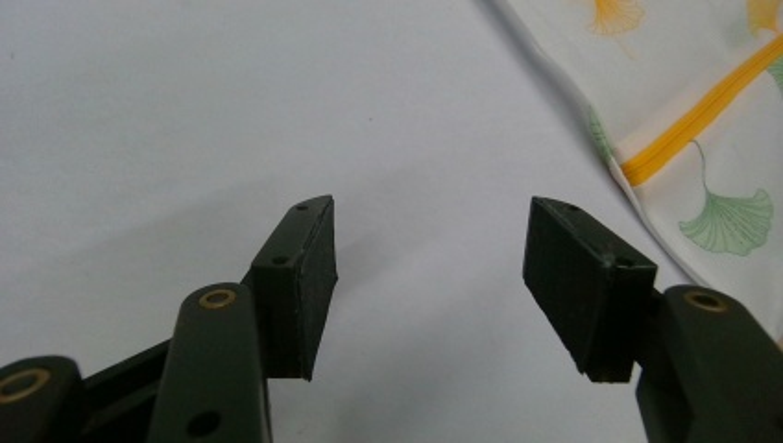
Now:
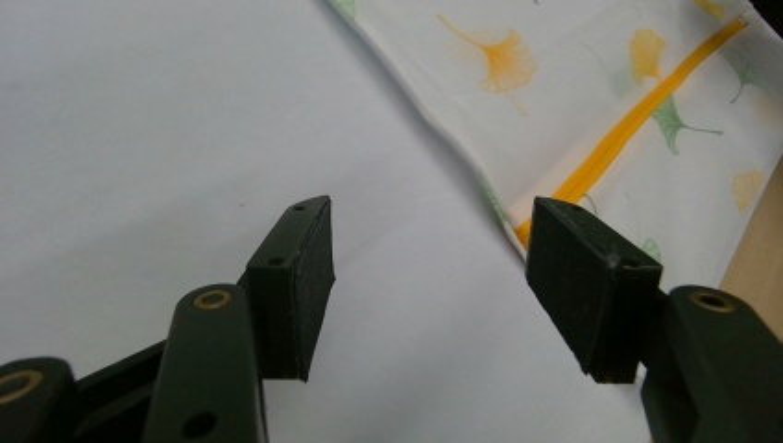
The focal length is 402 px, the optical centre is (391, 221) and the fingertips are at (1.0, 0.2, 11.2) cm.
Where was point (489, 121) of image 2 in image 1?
[597, 61]
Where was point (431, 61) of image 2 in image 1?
[540, 1]
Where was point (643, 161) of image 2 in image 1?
[755, 113]
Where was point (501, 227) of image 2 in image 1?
[605, 164]
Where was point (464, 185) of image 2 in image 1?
[568, 120]
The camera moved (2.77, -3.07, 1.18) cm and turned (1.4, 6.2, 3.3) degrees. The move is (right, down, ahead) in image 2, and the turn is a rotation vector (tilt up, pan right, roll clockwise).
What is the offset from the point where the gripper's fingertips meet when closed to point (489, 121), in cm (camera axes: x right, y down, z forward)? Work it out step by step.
Match in image 1: (597, 61)
Lens distortion: small
Without the rotation = (597, 61) rotated by (-1.4, -6.2, -3.3) degrees = (535, 70)
Parallax in y = 70 - 121 = -51 px
Pixels from centre = 70 - 221 = -151 px
Depth = (focal length * move down - pixels from centre * move ahead) / parallax = (402 * (-3.07) - (-151) * 1.18) / (-51) = (-1234.14 - (-178.18)) / (-51) = -1055.96 / (-51) = 20.7 cm
Right of the camera = (x - centre x) * depth / focal length = (489 - 391) * 20.7 / 402 = 5.0 cm
Down from the camera = (y - centre y) * depth / focal length = (121 - 221) * 20.7 / 402 = -5.1 cm
Offset = (right, down, depth) - fingertips = (5.0, -5.1, 20.7) - (1.0, 0.2, 11.2) = (4.0, -5.3, 9.5) cm
Would closing now pinch that exact spot? no
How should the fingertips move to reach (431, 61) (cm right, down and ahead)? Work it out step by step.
Match in image 1: (540, 1)
Lens distortion: small
Without the rotation = (540, 1) rotated by (-1.4, -6.2, -3.3) degrees = (479, 14)
Parallax in x = 479 - 431 = 48 px
Pixels from centre = 479 - 391 = 88 px
Depth = (focal length * move right - pixels from centre * move ahead) / parallax = (402 * 2.77 - 88 * 1.18) / 48 = (1113.54 - 103.84) / 48 = 1009.7 / 48 = 21.0 cm
Right of the camera = (x - centre x) * depth / focal length = (431 - 391) * 21.0 / 402 = 2.1 cm
Down from the camera = (y - centre y) * depth / focal length = (61 - 221) * 21.0 / 402 = -8.4 cm
Offset = (right, down, depth) - fingertips = (2.1, -8.4, 21.0) - (1.0, 0.2, 11.2) = (1.1, -8.6, 9.8) cm
Would closing now pinch that exact spot? no
